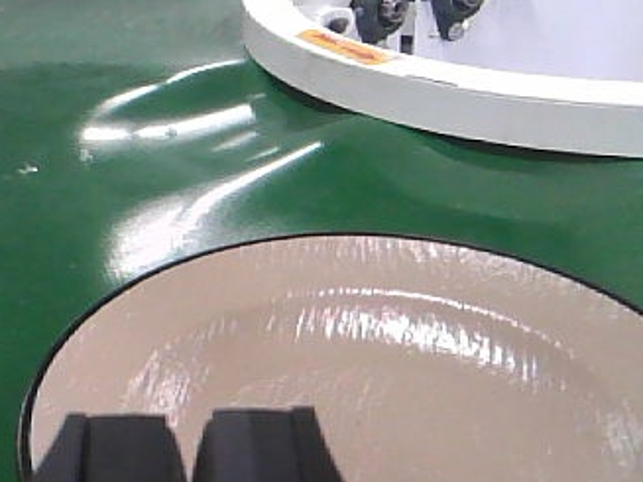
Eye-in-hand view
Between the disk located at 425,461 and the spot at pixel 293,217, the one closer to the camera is the disk located at 425,461.
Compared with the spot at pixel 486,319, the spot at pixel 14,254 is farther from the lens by 4.4 inches.
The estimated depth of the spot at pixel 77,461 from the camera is 4.1 inches.
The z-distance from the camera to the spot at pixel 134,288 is 14.2 inches.
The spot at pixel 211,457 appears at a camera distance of 4.1 inches.
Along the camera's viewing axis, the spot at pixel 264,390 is 13.6 inches out.
